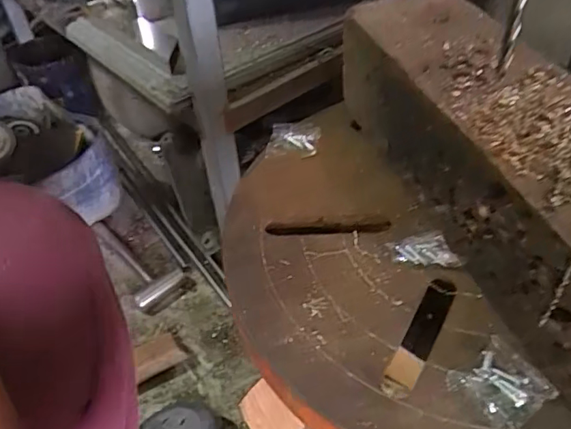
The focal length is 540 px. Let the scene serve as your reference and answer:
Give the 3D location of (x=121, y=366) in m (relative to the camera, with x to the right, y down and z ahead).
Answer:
(-0.141, 0.130, 0.460)

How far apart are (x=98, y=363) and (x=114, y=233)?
721 millimetres

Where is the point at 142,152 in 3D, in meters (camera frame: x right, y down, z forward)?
(-0.342, -0.148, 1.292)

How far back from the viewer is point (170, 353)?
33.33 inches

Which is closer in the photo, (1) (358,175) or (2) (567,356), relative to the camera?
(2) (567,356)

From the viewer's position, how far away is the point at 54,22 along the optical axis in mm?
983

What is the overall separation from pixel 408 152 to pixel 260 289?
0.400 feet

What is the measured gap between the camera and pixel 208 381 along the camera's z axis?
859mm

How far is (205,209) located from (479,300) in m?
0.827

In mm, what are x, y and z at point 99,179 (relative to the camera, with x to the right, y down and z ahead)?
(-353, -67, 1022)

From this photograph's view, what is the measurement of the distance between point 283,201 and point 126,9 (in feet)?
2.190

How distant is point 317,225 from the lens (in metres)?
0.344

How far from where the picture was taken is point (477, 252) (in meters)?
0.289

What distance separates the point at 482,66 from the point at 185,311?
76.8 cm

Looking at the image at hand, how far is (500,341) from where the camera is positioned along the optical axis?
0.889ft

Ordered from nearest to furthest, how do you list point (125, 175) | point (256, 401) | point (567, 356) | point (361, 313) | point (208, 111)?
point (567, 356), point (361, 313), point (256, 401), point (208, 111), point (125, 175)

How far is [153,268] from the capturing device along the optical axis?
41.78 inches

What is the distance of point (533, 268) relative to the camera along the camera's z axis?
24.4cm

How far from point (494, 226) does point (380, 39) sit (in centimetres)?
13.7

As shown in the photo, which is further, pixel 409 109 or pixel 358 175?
pixel 358 175

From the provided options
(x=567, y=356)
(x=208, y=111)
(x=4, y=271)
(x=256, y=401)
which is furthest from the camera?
(x=208, y=111)

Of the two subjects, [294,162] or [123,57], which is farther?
[123,57]

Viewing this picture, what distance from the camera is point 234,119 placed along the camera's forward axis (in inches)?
30.64
